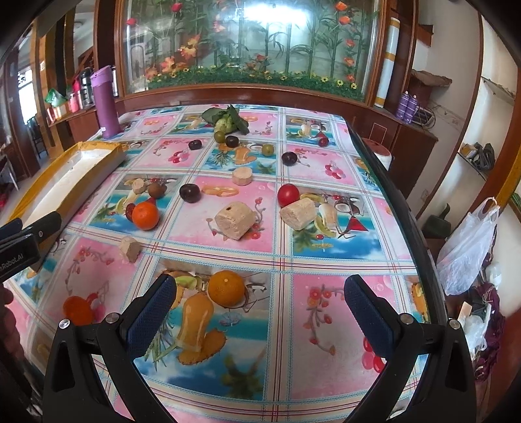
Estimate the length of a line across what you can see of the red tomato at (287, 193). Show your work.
Physical size ~ 2.9 cm
Edges: (277, 199), (297, 189)
Size in pixels = sqrt((297 - 277)**2 + (199 - 189)**2) = 22 px
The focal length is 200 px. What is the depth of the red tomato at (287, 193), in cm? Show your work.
Depth = focal length * physical size / size in pixels = 200 * 2.9 / 22 = 26.4 cm
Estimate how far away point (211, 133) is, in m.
0.433
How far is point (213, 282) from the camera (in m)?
0.162
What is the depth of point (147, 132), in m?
0.443
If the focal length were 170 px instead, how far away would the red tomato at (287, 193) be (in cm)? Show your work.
Depth = focal length * physical size / size in pixels = 170 * 2.9 / 22 = 22.4 cm
